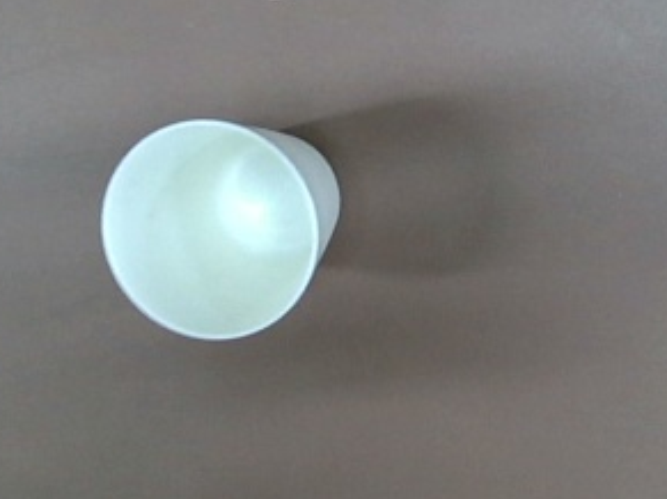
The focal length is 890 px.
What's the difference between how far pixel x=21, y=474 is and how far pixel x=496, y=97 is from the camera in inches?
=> 3.4 inches
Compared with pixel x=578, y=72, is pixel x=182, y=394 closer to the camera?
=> No
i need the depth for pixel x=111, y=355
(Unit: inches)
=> 16.5 inches
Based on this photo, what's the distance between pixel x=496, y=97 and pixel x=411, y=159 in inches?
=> 1.7 inches
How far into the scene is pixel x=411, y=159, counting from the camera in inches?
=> 14.6 inches
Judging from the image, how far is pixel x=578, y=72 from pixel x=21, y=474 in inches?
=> 12.5 inches
